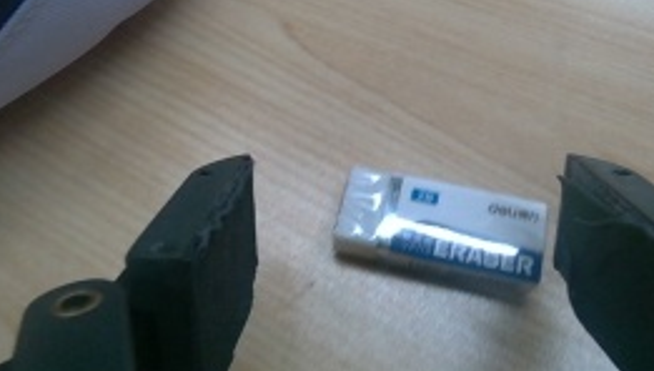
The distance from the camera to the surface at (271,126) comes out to 0.138 metres.
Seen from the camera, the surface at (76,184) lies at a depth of 0.136 metres.
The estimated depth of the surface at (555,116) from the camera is 0.134 metres.
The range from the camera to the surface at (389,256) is 0.116 metres.
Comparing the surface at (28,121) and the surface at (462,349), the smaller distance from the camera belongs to the surface at (462,349).
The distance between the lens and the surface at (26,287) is 0.126 metres.
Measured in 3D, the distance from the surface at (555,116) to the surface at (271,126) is 0.072 metres.
